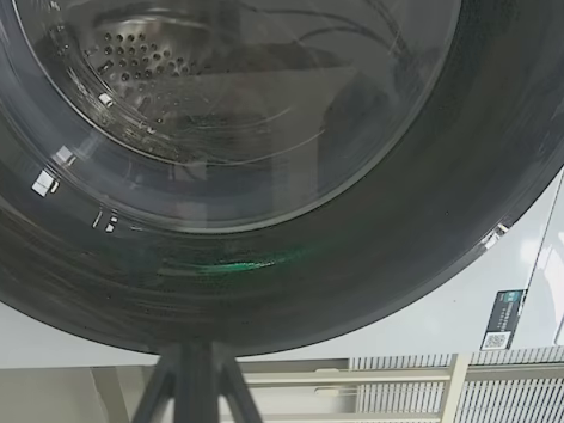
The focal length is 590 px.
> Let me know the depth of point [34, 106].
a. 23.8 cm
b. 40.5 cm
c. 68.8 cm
b
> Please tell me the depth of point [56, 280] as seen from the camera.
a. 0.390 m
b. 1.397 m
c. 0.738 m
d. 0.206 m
a
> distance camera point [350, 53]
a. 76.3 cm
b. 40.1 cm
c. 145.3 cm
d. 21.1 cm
b
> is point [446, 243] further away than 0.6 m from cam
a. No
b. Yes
a
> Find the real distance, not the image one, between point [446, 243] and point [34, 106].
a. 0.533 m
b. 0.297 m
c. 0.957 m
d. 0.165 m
b
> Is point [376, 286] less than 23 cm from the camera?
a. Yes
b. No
b
